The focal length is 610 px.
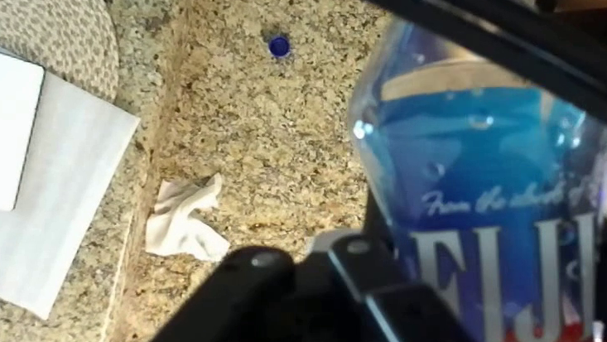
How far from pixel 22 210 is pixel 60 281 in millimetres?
106

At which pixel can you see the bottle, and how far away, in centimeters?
(472, 135), 12.7 centimeters

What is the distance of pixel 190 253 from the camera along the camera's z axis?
0.96m

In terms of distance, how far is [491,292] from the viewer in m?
0.13

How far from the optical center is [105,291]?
86.3 cm

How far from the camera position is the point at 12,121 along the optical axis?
803mm

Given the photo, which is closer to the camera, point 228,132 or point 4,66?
point 4,66

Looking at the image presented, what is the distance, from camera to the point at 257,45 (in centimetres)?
90.0

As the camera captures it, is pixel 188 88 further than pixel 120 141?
Yes

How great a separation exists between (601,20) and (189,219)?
0.84m

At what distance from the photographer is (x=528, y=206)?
0.13 metres

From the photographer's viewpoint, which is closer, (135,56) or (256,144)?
(135,56)

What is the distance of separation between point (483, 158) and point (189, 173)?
0.85 meters

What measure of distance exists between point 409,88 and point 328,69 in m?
0.78

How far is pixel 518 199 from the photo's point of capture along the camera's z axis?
128 millimetres

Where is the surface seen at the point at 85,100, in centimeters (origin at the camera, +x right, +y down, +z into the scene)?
(-27.3, -8.9, 79.7)

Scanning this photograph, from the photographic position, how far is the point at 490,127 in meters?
0.13

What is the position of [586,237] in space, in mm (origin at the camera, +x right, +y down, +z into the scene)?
(62, 15, 128)
